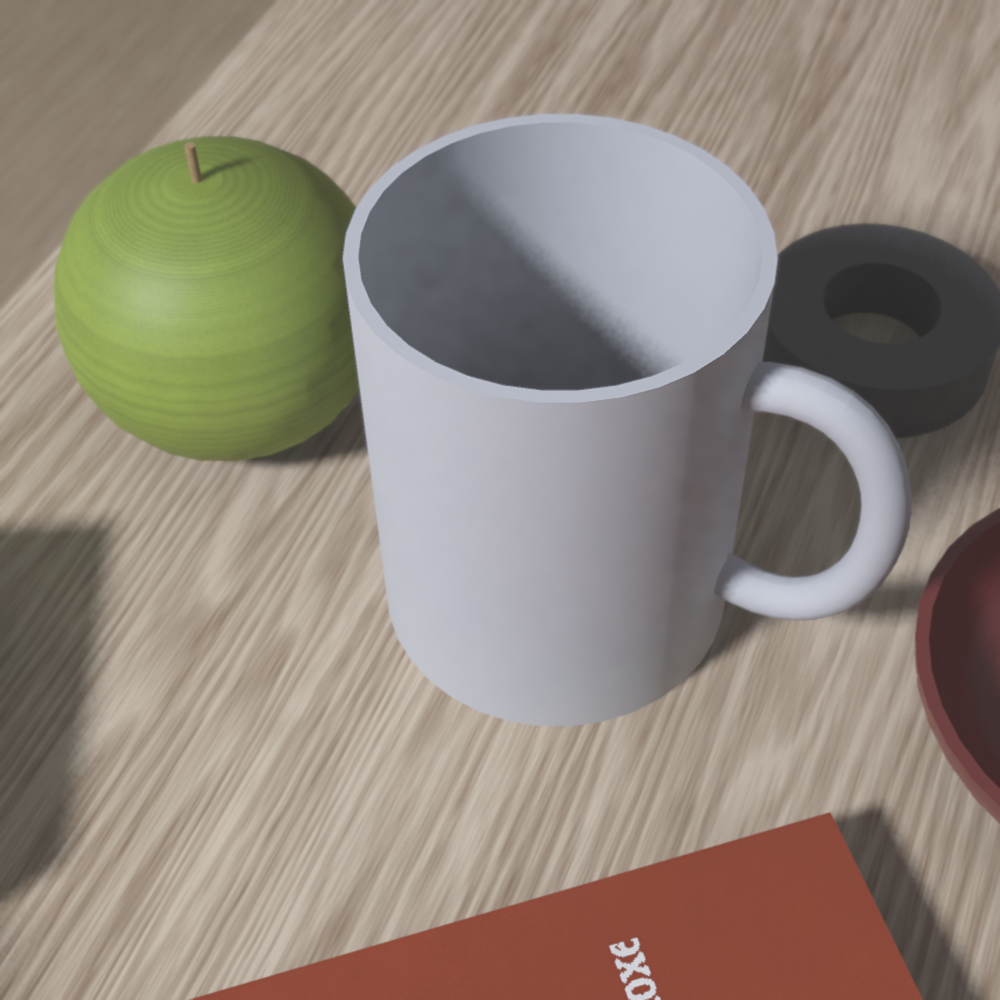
Let me know the length of the mug.
=> 13.5 centimeters
Which of the mug or the roll of tape is the shorter distance from the camera?
=> the mug
Please compute the straight-line distance between the mug at <588, 490> and the roll of tape at <903, 293>.
=> 18.1 centimeters
